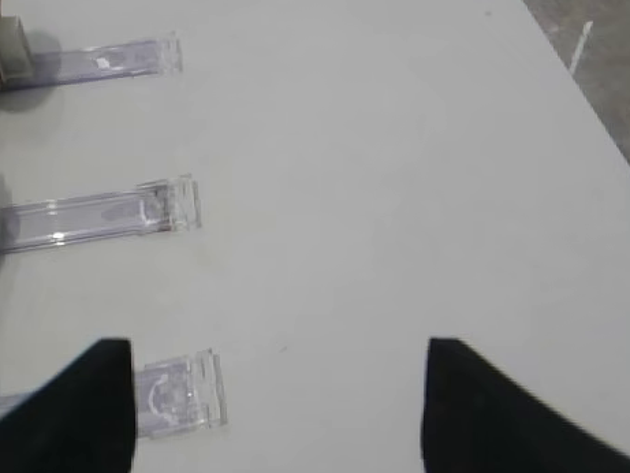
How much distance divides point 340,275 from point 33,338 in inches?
6.32

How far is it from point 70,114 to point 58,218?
3.58 inches

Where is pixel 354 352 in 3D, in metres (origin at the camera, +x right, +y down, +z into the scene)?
(0.020, 0.057, 0.331)

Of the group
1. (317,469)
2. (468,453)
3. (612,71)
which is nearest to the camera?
(468,453)

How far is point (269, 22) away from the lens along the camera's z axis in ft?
1.649

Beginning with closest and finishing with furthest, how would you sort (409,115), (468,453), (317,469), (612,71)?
(468,453) < (317,469) < (409,115) < (612,71)

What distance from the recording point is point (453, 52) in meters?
0.490

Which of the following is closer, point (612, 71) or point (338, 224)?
point (338, 224)

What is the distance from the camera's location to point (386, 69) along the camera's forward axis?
0.475 metres

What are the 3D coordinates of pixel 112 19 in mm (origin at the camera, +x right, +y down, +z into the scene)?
(-152, -163, 499)

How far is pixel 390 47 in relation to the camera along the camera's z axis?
0.490m

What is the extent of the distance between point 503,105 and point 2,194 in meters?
0.323

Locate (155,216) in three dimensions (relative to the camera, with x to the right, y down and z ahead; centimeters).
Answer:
(-9.2, -1.1, 37.9)

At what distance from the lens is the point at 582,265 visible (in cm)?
37.6

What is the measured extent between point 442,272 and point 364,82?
0.163m

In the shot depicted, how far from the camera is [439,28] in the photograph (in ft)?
1.662

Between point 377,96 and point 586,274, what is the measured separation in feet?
0.580

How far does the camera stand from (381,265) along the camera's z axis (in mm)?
367

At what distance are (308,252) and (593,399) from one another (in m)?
0.159

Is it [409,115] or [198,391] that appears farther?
[409,115]

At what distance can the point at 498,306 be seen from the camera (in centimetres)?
35.6

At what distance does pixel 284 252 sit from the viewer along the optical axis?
1.211 ft

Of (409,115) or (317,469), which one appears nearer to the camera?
(317,469)
